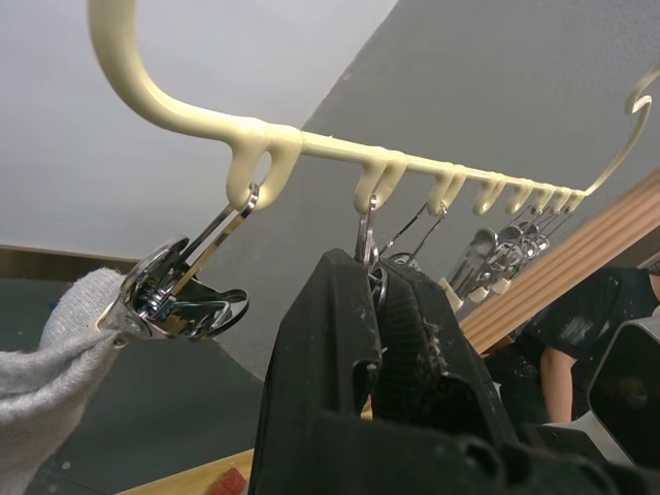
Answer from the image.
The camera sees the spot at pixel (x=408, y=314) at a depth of 7.5 cm.
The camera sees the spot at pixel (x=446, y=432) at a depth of 6.6 cm.
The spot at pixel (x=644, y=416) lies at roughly 13.9 cm from the camera.
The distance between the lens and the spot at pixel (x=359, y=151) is 10.5 cm.
